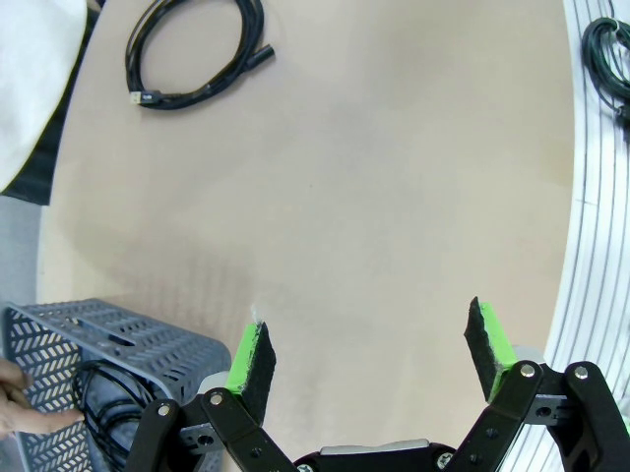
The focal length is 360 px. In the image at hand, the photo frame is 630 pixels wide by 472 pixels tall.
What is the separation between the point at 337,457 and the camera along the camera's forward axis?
0.248 ft

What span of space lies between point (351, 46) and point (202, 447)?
344 millimetres

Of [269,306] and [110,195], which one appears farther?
[110,195]

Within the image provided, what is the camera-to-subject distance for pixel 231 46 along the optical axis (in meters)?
0.33

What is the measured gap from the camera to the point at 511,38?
28.8 cm

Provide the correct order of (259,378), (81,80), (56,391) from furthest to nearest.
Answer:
1. (81,80)
2. (56,391)
3. (259,378)

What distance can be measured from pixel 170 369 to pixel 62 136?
13.79 inches

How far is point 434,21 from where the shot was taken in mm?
300

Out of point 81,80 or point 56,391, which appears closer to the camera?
point 56,391

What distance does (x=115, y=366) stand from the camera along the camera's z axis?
338mm

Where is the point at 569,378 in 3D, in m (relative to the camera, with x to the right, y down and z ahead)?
(0.076, 0.041, 0.082)

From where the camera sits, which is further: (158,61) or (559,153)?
(158,61)

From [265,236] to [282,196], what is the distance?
0.133ft

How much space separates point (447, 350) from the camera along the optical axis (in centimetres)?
30.5

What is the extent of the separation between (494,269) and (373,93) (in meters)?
0.20

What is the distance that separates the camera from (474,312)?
0.13 metres

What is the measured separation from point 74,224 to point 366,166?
0.35 metres

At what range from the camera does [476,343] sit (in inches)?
4.80

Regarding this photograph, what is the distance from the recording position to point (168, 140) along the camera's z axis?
34.5 cm

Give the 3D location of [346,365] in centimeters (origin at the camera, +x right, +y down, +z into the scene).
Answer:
(2.7, 11.6, 32.0)

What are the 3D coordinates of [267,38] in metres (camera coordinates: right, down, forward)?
(-0.051, -0.210, 0.327)

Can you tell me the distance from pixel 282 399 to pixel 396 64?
1.133ft

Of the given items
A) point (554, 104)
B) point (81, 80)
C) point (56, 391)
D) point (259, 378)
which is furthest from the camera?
point (81, 80)
